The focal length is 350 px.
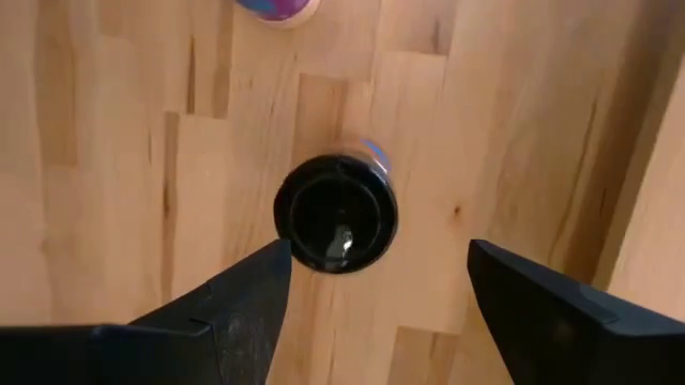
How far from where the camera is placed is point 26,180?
246 mm

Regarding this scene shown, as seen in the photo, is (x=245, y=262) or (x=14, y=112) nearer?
(x=245, y=262)

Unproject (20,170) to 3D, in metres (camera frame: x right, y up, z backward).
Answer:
(-0.235, 0.016, -0.244)

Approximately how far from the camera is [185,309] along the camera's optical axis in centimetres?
6.2

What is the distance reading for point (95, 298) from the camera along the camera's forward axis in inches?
10.38

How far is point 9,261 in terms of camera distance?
26.3cm

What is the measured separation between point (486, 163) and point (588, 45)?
3.34 inches

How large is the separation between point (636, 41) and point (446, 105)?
4.25 inches

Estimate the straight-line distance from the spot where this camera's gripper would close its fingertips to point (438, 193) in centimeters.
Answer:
12.2

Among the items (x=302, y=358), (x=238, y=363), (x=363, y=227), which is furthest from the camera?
(x=302, y=358)

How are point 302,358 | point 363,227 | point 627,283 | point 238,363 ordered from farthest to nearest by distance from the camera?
point 302,358 → point 627,283 → point 363,227 → point 238,363

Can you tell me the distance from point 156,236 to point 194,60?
4.95 inches

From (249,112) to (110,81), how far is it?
9.6 cm

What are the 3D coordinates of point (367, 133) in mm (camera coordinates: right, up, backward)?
(12, 38, -217)

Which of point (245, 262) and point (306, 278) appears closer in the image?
point (245, 262)

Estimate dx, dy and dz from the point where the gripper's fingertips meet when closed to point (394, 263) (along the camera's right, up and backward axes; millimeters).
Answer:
(20, -29, -125)

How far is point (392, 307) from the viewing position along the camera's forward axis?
242 mm

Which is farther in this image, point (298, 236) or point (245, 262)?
point (298, 236)

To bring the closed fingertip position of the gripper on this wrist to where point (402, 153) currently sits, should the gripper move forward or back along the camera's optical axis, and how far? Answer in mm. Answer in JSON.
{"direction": "forward", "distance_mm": 108}

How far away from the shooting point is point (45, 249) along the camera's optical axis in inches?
10.15

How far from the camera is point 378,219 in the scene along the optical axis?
0.12 meters

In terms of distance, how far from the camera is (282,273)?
0.09 m

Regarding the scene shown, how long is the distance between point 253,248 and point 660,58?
27.2 centimetres

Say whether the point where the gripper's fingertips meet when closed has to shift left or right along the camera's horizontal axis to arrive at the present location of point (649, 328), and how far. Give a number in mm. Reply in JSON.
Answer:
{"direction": "right", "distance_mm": 38}

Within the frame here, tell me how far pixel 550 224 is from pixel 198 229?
0.773ft

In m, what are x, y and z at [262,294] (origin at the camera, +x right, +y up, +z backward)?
(-0.020, -0.023, -0.080)

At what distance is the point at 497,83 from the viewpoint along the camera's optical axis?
20.3 cm
